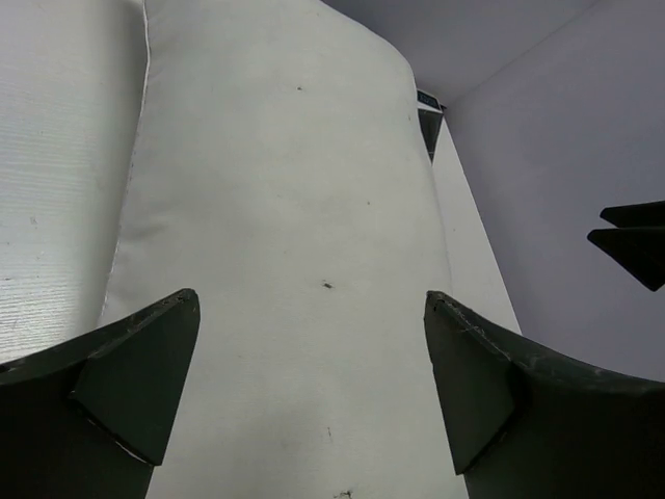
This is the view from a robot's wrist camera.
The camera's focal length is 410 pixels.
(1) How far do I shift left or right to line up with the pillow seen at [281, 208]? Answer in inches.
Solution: left: 0.9
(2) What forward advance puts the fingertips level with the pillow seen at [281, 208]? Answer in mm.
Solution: 107
